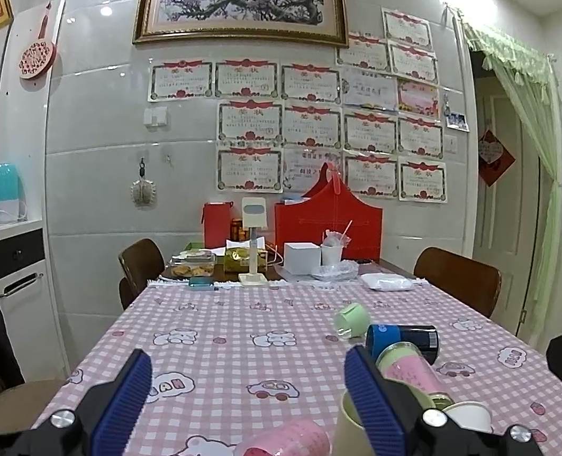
In three-dimensional space, how far apart are point (512, 353) and point (38, 52) (m)?
Answer: 2.00m
Estimate the camera's range to point (512, 353). Use m.
Answer: 0.47m
Estimate depth: point (451, 166). Use m.
Answer: 1.48m
Compute the norm of the vector from point (407, 354) to point (212, 65). Use m.
Answer: 1.35m
Which is further off, point (407, 354) or point (212, 65)?
Answer: point (212, 65)
Tell me the distance from the viewpoint to point (347, 12). Use m.
Answer: 1.33m
